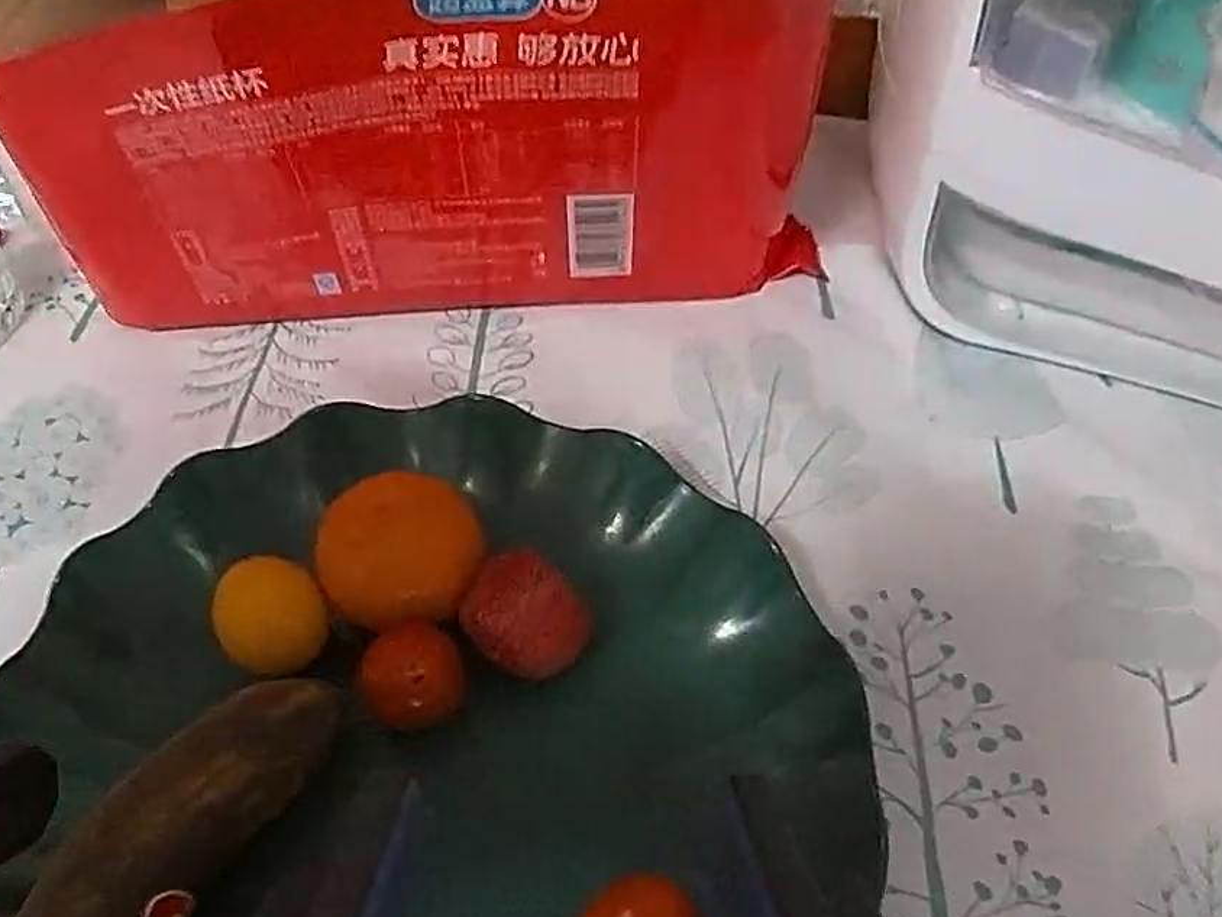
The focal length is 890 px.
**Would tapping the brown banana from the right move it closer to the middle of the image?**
No

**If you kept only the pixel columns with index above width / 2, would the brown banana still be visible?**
No

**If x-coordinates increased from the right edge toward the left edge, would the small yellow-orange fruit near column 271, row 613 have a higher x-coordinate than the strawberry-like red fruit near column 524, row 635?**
Yes

